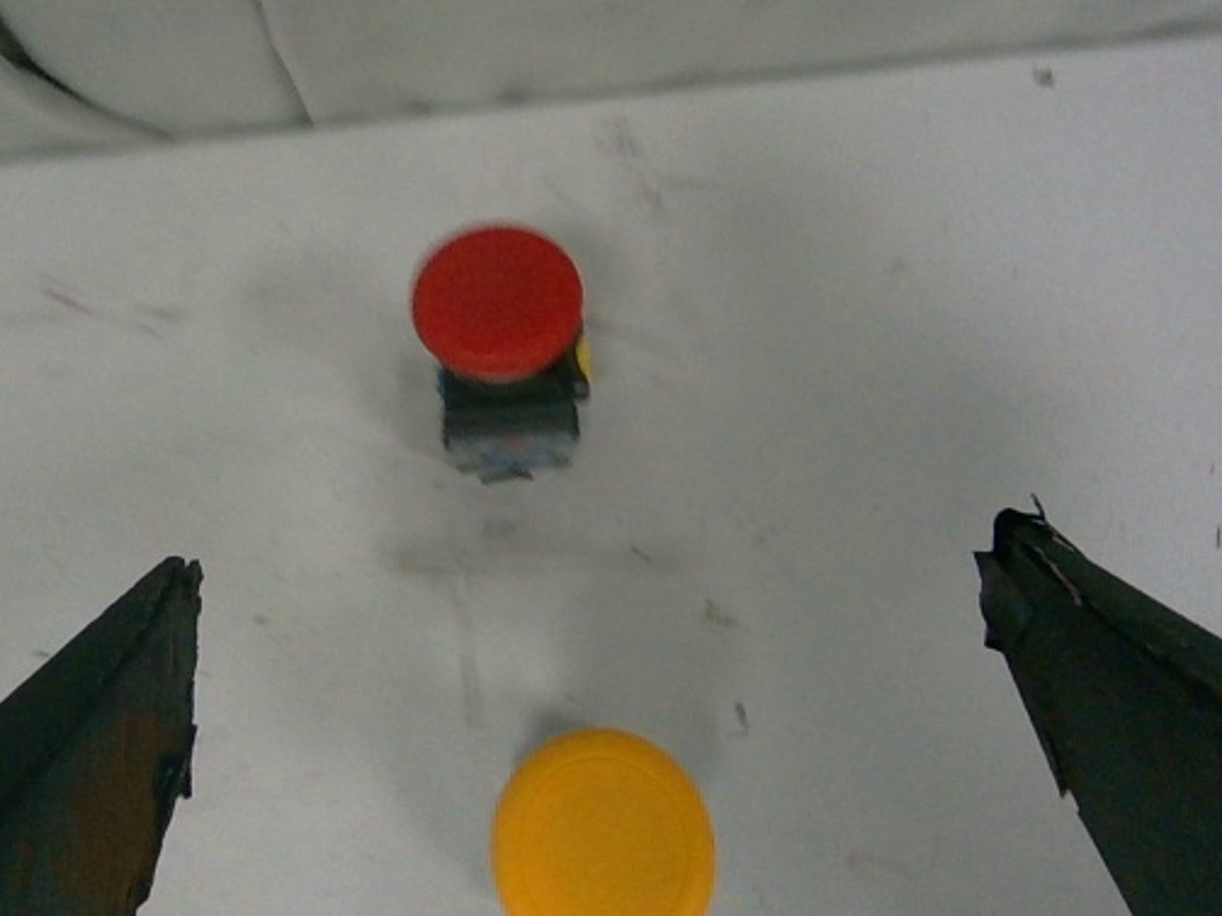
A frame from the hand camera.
Scanning the photo bottom row first and moving up, which gets encountered later, the red-capped button at (x=501, y=295) or the yellow button at (x=603, y=832)?
The red-capped button
In a top-to-bottom list of what's in the photo, would the yellow button at (x=603, y=832) be placed after the red-capped button at (x=501, y=295)?
Yes
